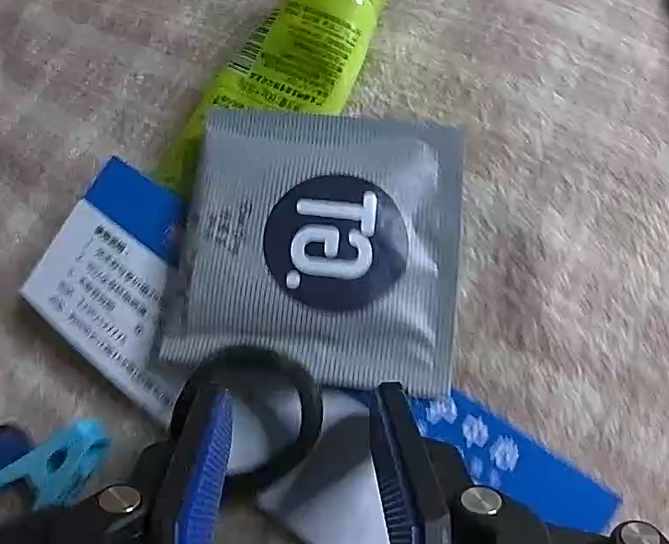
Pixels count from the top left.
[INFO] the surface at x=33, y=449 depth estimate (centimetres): 14
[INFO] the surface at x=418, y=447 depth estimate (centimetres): 9
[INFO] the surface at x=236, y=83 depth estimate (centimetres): 17
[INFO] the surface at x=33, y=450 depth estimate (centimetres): 14
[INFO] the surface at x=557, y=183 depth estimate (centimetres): 15
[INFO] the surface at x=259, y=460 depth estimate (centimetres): 14
